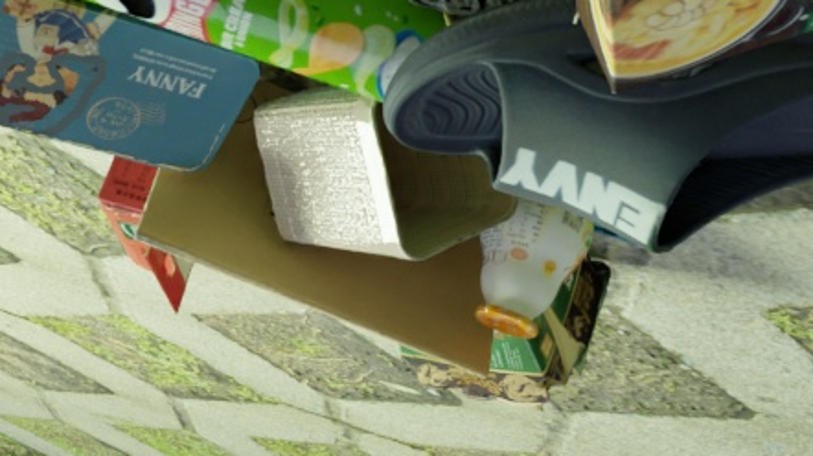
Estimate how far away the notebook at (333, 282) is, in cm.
96.4
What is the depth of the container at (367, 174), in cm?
90.6
